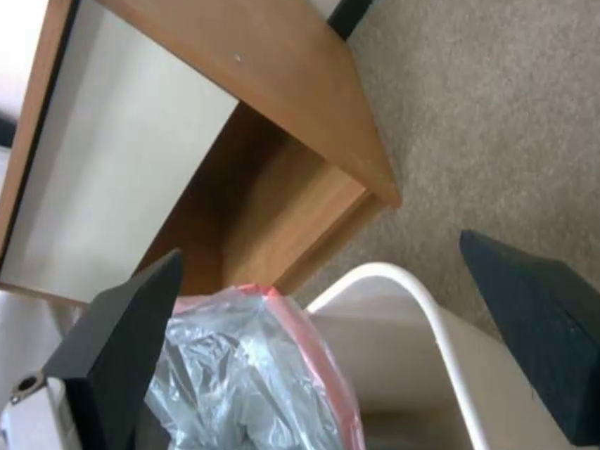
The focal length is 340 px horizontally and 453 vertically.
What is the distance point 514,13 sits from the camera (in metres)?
0.437

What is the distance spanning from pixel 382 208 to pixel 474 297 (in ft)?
0.545

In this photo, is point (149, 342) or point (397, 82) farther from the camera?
point (397, 82)

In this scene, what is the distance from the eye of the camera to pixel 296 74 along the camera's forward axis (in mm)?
450

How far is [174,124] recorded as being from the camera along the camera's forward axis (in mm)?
348

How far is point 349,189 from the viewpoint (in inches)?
19.54

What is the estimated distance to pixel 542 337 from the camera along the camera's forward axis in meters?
0.086

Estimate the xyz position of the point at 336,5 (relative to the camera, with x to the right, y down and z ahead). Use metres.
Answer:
(0.071, -0.319, 0.653)

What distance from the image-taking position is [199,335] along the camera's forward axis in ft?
0.816

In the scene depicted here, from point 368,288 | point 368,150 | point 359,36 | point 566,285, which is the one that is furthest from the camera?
point 359,36

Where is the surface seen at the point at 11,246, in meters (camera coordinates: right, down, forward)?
(-0.344, 0.019, 0.400)

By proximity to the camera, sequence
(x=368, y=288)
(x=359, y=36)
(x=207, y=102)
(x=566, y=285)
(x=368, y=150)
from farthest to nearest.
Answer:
(x=359, y=36) > (x=368, y=150) > (x=207, y=102) > (x=368, y=288) > (x=566, y=285)

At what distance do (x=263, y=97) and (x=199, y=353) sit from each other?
0.207m

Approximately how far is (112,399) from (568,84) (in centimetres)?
47.4

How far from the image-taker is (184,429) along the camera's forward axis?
26.9cm

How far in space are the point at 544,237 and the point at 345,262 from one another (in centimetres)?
27.3

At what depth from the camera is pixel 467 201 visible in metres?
0.433

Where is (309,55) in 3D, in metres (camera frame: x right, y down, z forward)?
(0.014, -0.192, 0.511)

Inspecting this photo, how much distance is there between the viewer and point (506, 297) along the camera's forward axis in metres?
0.100

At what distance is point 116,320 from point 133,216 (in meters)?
0.368

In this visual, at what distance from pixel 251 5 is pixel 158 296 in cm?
42.0

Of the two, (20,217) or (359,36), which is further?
(359,36)
